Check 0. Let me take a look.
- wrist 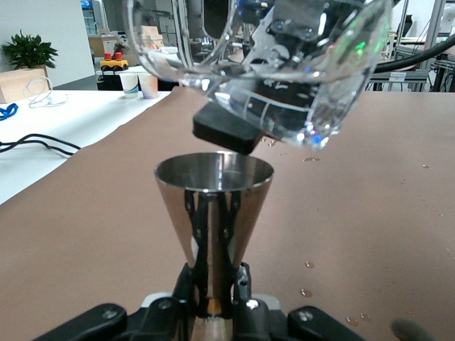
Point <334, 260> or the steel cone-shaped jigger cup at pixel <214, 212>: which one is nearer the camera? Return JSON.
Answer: {"answer": "steel cone-shaped jigger cup at pixel <214, 212>"}
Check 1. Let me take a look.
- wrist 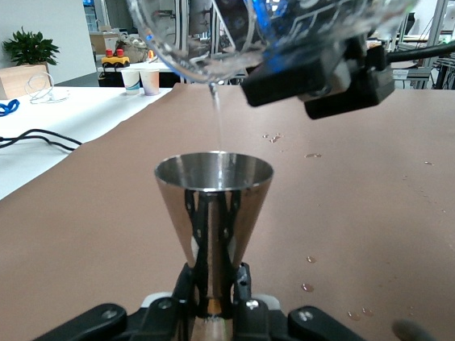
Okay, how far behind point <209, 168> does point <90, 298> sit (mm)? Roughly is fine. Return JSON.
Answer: {"answer_mm": 149}
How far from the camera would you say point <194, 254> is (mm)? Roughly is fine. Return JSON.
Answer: {"answer_mm": 124}
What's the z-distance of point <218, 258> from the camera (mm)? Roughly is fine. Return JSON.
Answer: {"answer_mm": 123}
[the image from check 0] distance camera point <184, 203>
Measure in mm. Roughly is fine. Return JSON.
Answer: {"answer_mm": 107}
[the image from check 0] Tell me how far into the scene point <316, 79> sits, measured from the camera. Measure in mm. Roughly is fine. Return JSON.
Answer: {"answer_mm": 149}
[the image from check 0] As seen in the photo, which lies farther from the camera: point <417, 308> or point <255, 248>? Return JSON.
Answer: {"answer": "point <255, 248>"}
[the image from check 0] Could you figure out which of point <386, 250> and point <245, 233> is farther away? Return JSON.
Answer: {"answer": "point <386, 250>"}
